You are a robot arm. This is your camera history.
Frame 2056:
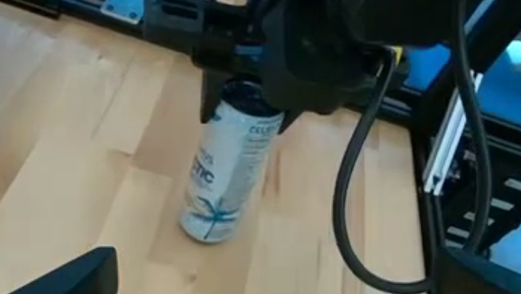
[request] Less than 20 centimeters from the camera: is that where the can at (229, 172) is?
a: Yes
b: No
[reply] b
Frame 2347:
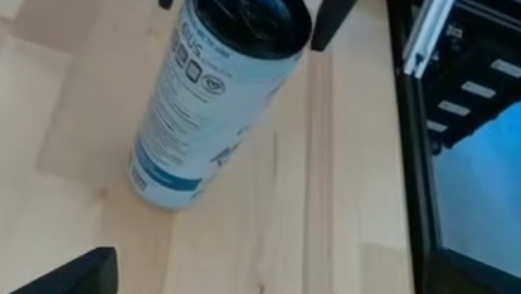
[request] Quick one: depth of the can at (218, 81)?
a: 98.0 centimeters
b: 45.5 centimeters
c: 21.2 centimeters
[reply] c
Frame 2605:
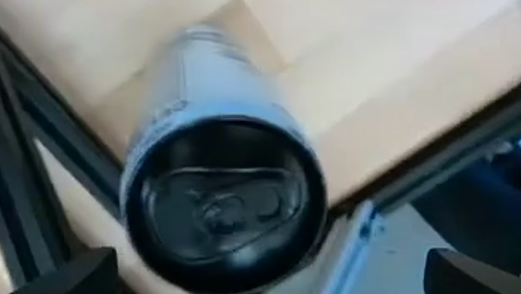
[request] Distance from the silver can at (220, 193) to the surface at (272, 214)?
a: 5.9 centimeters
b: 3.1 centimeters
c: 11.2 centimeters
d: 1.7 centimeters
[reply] d
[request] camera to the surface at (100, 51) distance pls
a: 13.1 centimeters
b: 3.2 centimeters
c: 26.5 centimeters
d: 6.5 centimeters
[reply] c
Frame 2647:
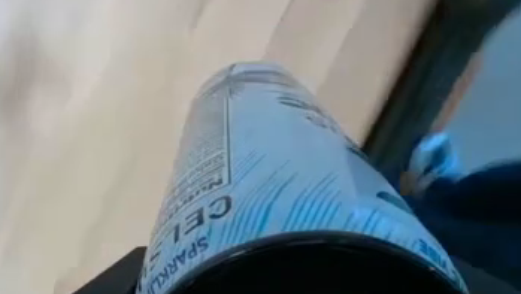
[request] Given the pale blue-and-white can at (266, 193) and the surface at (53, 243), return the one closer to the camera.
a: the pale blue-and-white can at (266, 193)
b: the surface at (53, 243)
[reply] a
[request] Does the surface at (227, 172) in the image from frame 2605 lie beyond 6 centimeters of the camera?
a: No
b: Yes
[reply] b
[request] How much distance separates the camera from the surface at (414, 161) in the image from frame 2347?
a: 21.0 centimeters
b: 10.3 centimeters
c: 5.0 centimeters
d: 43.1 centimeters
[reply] d
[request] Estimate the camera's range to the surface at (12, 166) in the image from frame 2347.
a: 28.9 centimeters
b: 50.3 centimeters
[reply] a
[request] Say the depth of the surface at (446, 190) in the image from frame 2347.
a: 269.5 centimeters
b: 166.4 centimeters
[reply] b
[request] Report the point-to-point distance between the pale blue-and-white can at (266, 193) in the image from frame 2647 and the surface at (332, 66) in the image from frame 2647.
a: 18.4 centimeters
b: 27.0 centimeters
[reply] b
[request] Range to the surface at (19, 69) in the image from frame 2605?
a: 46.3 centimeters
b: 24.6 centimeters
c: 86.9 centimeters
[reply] b
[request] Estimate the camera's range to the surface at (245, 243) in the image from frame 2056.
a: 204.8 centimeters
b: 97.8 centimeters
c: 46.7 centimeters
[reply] c
